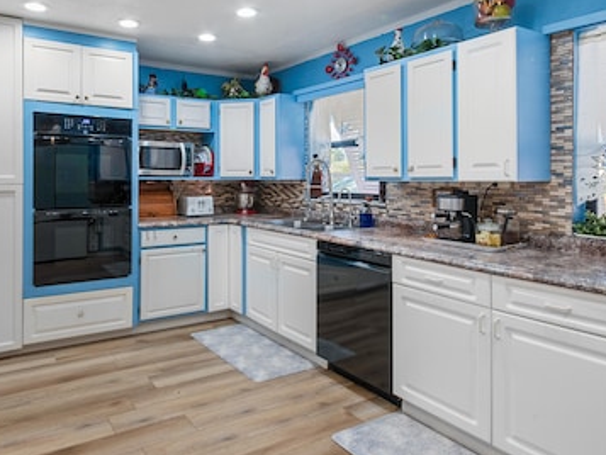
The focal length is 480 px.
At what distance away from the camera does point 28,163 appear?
3.15m

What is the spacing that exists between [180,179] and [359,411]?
98.1 inches

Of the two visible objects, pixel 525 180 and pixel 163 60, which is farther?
pixel 163 60

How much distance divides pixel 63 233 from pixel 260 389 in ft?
5.87

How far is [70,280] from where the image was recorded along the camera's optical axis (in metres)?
3.43

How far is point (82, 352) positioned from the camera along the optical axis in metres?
3.45

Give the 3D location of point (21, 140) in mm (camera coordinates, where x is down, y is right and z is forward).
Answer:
(-615, -1995, 3115)

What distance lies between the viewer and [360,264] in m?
2.90

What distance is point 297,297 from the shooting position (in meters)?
3.45

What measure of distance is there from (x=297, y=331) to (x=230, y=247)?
3.52ft

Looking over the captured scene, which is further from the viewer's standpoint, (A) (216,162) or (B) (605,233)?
(A) (216,162)

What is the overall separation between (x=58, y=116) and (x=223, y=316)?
7.23 feet

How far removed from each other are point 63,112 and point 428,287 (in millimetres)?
2740

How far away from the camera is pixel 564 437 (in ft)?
6.79

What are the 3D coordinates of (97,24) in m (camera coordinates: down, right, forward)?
(-1.50, -1.53, 3.25)

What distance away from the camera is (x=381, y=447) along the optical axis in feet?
8.00

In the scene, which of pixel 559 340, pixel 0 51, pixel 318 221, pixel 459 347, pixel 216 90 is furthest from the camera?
pixel 216 90

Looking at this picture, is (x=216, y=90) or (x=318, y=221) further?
(x=216, y=90)

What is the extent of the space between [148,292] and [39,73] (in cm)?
187

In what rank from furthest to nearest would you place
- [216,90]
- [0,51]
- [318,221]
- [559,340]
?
[216,90] > [318,221] > [0,51] > [559,340]

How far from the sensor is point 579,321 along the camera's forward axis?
6.52ft

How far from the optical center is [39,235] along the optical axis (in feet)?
10.7

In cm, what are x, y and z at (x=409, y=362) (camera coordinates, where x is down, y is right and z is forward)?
(69, 54, 268)
